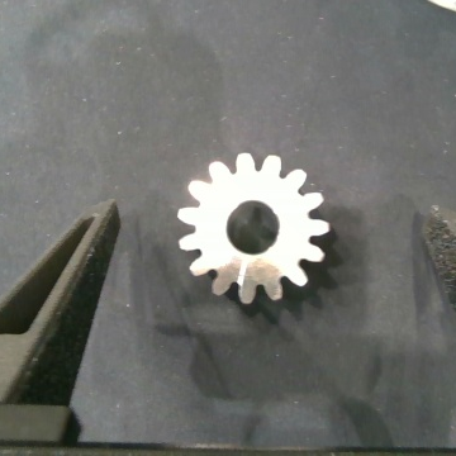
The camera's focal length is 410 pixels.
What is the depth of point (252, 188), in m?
0.115
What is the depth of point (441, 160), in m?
0.141
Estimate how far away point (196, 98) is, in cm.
14.2
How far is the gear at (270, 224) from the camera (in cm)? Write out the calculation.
Physical span ~ 3.7 cm
Endpoints: (185, 236), (317, 219)
Apparent span = sqrt((317 - 185)**2 + (236 - 219)**2) = 133 px
Depth = focal length * physical span / apparent span = 410 * 3.7 / 133 = 11.4 cm
